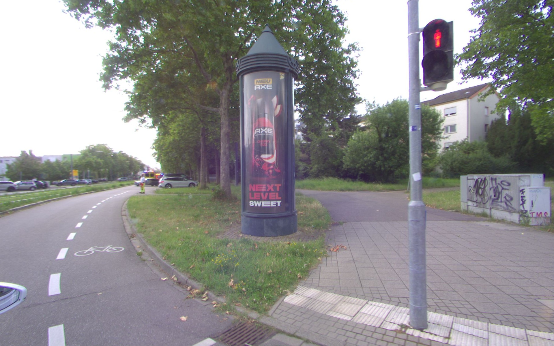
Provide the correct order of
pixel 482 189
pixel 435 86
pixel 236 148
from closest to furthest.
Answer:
pixel 435 86 < pixel 482 189 < pixel 236 148

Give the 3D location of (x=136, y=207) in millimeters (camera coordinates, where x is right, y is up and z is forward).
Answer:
(-6376, -1259, 12786)

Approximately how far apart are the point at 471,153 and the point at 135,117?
42.6 m

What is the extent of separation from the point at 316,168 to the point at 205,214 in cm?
2681

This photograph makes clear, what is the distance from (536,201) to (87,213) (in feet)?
51.5

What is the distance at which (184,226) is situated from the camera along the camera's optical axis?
26.0 ft

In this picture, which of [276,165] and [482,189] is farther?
[482,189]

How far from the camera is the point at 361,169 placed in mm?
29048

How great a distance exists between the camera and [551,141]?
3906cm

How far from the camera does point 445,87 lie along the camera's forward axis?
2.73 metres

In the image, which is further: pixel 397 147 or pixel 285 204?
pixel 397 147

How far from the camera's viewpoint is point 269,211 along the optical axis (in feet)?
23.2

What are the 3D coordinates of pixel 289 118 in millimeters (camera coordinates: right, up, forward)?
(303, 1457, 7244)

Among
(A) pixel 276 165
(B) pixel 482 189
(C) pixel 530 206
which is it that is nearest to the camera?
(A) pixel 276 165

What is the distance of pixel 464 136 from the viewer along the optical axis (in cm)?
4488

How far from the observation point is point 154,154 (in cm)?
5606

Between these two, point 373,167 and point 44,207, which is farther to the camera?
point 373,167

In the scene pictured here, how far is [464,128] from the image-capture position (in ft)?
147

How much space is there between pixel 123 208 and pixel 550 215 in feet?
53.0

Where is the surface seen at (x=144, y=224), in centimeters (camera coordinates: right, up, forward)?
(-398, -132, 847)

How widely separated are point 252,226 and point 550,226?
7.81 meters

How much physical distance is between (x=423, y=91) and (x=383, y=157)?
26.4 metres

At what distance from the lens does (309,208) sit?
12.5 metres
